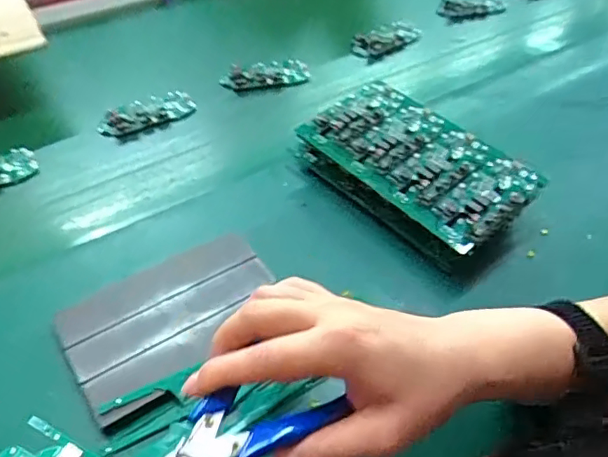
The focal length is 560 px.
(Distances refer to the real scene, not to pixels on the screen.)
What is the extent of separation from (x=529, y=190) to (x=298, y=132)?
20.0 cm

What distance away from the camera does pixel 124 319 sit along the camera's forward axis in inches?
15.33

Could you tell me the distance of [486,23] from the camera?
716 millimetres

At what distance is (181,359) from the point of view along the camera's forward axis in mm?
369

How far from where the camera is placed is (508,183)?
0.445m

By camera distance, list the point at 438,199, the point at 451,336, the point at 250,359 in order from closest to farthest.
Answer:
the point at 250,359, the point at 451,336, the point at 438,199

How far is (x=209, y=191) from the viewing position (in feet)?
1.632

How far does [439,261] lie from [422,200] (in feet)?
0.164

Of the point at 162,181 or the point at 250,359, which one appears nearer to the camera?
the point at 250,359

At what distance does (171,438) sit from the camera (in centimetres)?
34.3

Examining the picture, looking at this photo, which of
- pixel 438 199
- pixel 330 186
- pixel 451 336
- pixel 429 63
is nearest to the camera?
pixel 451 336

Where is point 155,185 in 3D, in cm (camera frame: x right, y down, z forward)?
(-13.5, -3.9, 50.5)

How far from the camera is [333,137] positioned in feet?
1.599

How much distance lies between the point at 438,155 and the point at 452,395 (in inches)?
9.68

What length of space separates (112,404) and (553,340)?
0.263 m

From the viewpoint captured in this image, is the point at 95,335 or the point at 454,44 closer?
the point at 95,335

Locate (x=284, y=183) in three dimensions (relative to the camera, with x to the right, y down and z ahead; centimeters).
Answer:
(-1.8, -4.0, 50.7)

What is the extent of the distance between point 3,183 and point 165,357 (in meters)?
0.257

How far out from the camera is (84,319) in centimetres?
39.1

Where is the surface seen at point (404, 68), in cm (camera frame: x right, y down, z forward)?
(11.9, -18.9, 65.7)

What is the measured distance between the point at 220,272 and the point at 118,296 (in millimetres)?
76

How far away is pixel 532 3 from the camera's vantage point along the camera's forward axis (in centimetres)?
75.4

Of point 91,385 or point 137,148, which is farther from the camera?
point 137,148
